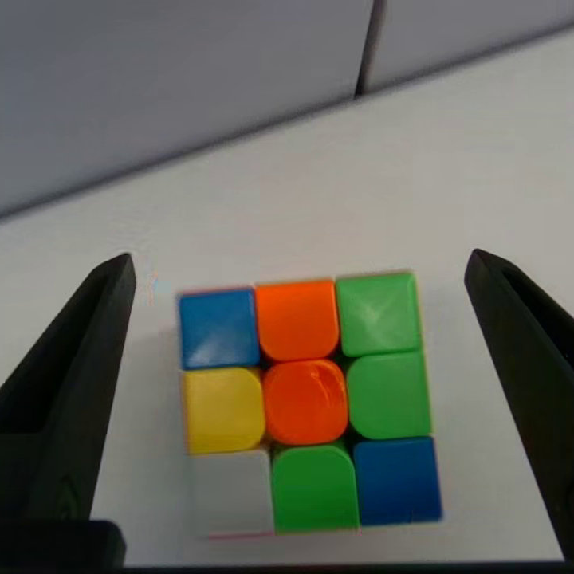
- The cube at (396,463): how wide?
A: 1.4 inches
B: 0.7 inches
C: 6.1 inches
D: 2.9 inches
- B
- What's the z-distance of the cube at (396,463) from the camera?
A: 9.4 inches
B: 6.5 inches
C: 13.7 inches
D: 4.5 inches
- D
